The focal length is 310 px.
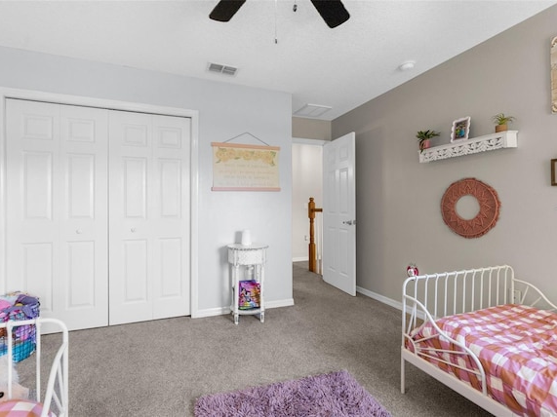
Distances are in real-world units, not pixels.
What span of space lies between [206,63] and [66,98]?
4.14ft

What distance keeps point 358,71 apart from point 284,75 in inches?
28.6

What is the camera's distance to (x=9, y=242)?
2.59 meters

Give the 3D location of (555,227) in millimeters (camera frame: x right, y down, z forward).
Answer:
(1855, 128, 2074)

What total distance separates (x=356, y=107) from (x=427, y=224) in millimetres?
1833

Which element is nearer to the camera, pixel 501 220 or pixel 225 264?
pixel 501 220

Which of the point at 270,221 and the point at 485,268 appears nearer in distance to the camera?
the point at 485,268

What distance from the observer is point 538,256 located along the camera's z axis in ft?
7.08

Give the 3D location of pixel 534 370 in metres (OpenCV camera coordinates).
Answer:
(1.06, 0.67, 1.28)

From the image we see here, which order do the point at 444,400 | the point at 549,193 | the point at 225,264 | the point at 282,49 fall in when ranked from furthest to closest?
the point at 225,264 → the point at 282,49 → the point at 549,193 → the point at 444,400

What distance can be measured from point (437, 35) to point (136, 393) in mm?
3273

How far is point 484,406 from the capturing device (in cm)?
143

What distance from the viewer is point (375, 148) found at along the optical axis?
374 cm

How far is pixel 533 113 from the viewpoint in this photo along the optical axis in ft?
7.19

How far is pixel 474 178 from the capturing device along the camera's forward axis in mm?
2581

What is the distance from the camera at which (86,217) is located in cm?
282

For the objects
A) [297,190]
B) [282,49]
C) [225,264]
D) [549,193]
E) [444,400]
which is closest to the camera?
[444,400]

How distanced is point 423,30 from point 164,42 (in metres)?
2.02

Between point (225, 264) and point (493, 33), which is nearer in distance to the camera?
point (493, 33)

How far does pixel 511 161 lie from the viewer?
2.32 metres

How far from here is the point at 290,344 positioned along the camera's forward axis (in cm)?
252

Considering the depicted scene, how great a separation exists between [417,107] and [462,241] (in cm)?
140

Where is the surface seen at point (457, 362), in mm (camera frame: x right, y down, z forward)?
(907, 782, 1563)
